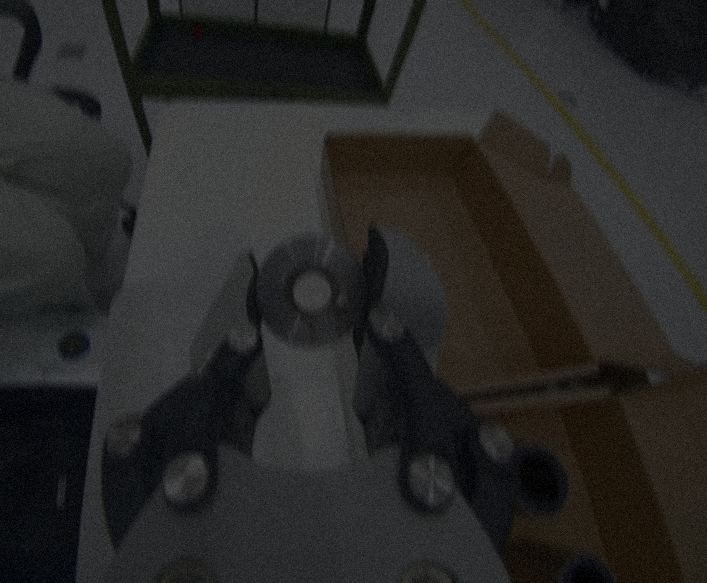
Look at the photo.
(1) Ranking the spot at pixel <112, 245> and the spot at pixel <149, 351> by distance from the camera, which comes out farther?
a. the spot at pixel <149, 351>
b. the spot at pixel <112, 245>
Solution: b
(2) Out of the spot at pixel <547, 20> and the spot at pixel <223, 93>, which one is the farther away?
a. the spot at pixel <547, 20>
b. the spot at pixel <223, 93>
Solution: a
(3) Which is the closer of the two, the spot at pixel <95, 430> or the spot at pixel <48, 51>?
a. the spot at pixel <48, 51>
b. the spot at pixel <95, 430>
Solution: b
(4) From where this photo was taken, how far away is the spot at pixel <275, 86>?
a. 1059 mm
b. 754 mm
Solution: b
